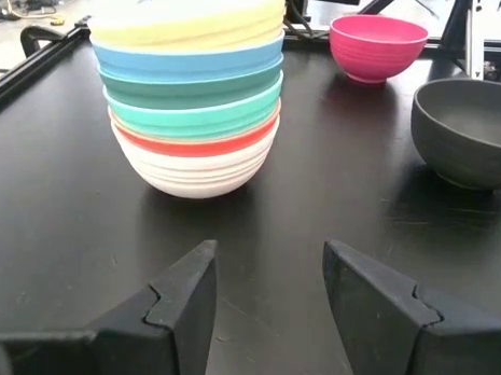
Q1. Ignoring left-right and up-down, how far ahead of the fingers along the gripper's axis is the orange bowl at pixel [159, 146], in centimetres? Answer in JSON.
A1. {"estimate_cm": 15.6}

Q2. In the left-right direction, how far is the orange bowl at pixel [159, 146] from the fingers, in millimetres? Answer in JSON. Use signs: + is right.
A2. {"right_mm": -70}

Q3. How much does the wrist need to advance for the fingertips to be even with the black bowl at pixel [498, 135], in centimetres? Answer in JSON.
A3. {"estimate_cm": 28.7}

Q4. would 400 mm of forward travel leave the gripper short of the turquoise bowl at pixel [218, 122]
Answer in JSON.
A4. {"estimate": false}

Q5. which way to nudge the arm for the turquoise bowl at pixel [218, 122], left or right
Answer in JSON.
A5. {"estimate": "left"}

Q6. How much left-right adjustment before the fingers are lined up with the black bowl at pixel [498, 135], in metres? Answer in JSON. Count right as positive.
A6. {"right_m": 0.274}

